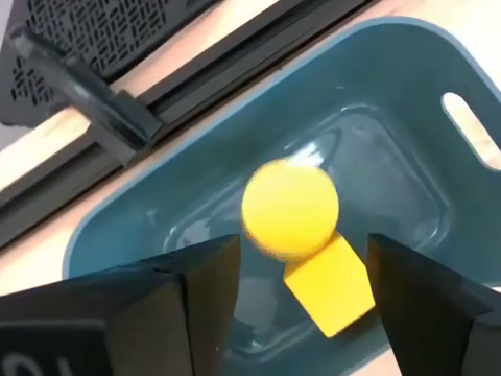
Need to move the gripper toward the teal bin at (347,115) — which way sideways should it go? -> Right.
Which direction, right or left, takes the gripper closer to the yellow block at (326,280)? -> Right.
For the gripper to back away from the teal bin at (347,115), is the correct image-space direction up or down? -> Down.
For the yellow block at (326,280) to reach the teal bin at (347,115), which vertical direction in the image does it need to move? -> Up.
